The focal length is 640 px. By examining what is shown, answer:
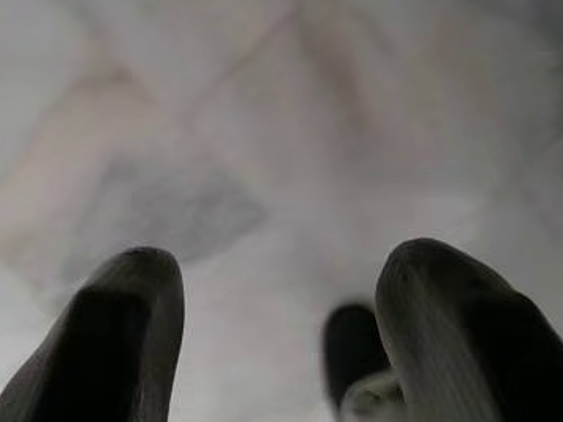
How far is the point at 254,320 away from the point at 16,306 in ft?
0.879

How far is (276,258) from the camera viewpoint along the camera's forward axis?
67.7cm

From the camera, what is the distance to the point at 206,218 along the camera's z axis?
68.0 centimetres

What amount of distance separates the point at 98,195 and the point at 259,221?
179 mm

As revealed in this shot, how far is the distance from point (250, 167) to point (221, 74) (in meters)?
0.103

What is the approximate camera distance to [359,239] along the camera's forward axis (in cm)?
67.4

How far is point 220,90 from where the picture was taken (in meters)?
0.680

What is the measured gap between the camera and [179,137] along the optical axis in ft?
2.238

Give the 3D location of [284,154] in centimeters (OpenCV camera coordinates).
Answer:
(0.2, -5.9, 67.6)

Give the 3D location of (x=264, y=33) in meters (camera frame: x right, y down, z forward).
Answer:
(-0.019, -0.187, 0.679)

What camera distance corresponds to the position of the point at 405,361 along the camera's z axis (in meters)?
0.098

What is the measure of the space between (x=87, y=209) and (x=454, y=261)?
643 mm

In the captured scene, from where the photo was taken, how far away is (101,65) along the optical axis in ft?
2.287

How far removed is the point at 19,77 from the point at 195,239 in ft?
0.917

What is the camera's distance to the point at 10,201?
2.303ft

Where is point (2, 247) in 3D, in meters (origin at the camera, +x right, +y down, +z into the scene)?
(-0.314, 0.040, 0.700)

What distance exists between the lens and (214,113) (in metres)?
0.680
